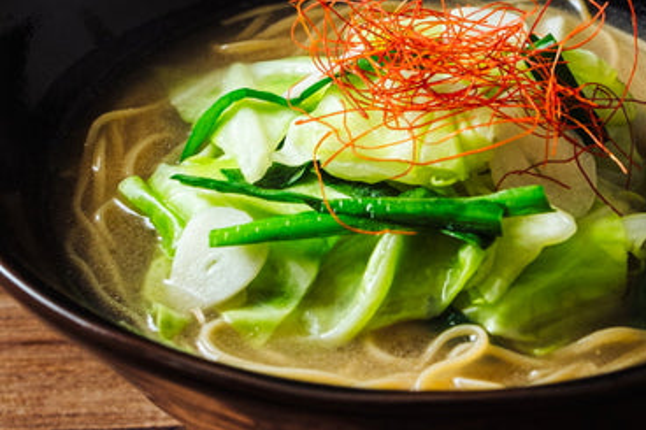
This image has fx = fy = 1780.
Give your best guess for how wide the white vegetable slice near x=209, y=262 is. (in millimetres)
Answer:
16
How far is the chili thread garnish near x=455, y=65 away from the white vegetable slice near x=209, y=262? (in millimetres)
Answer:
69
